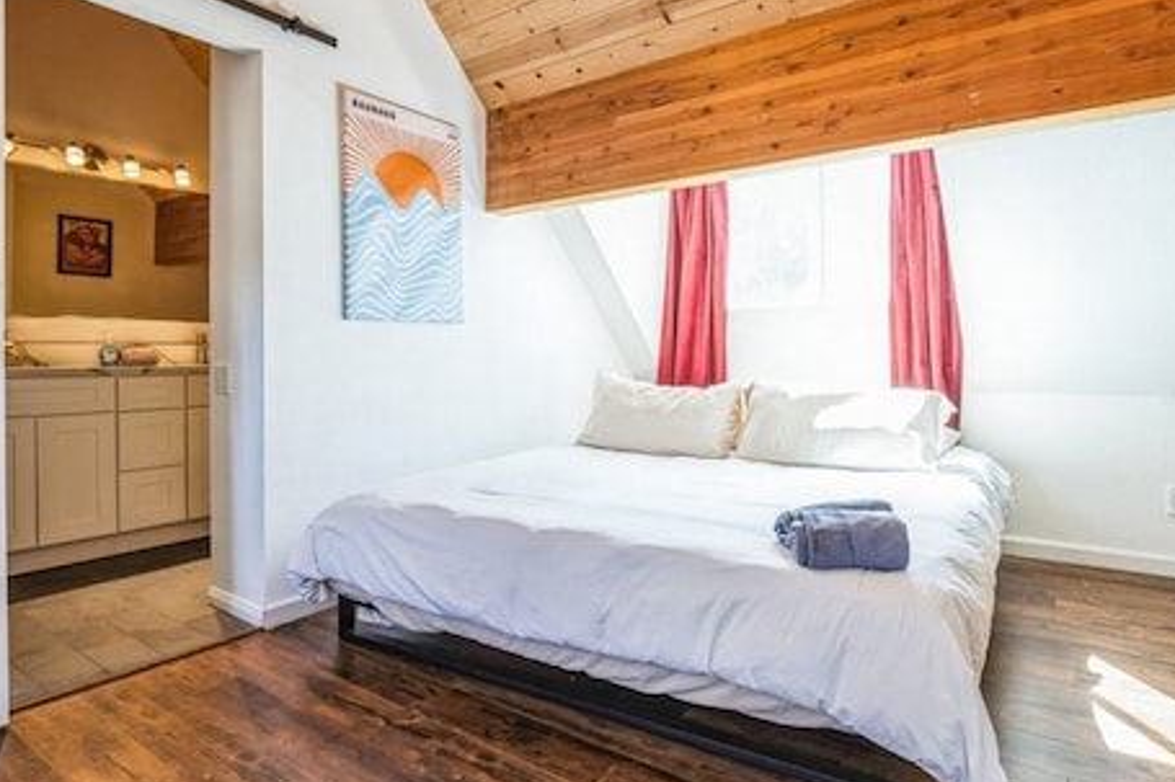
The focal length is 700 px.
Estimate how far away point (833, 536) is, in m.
1.61
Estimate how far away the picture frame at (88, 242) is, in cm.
376.2
